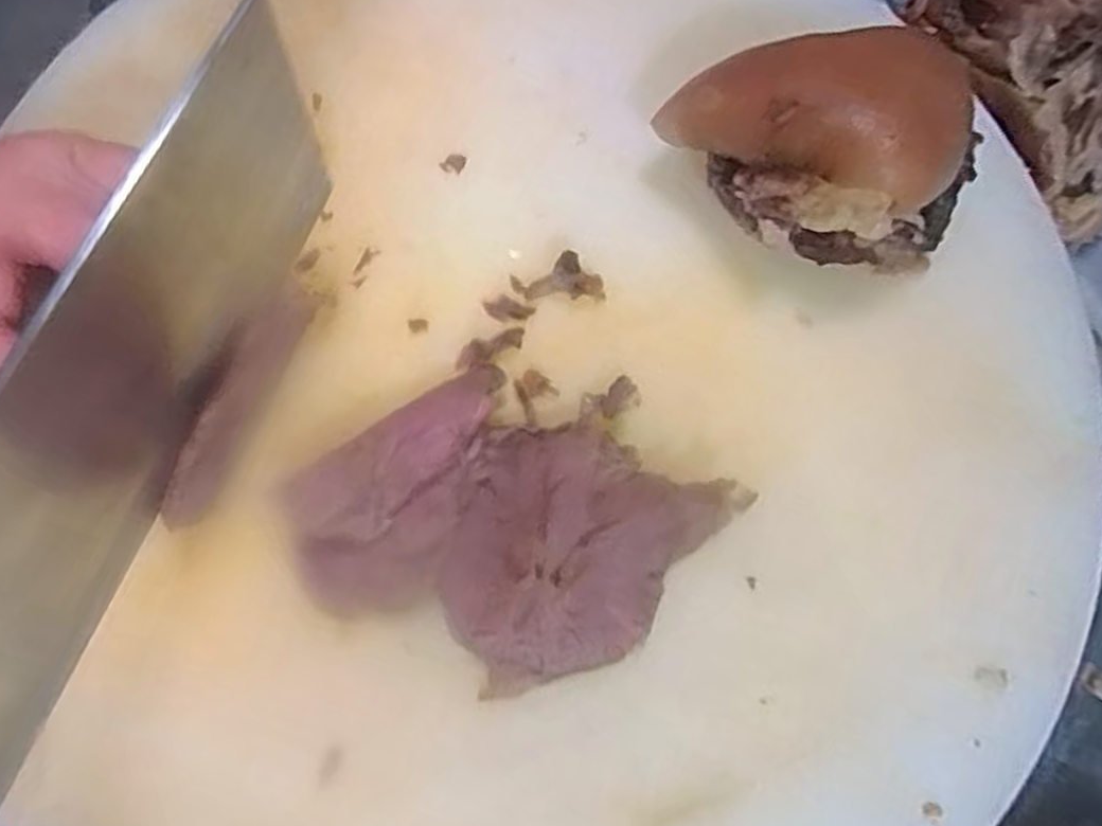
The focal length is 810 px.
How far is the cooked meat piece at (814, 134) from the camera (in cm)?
24.7
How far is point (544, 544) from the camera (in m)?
0.219
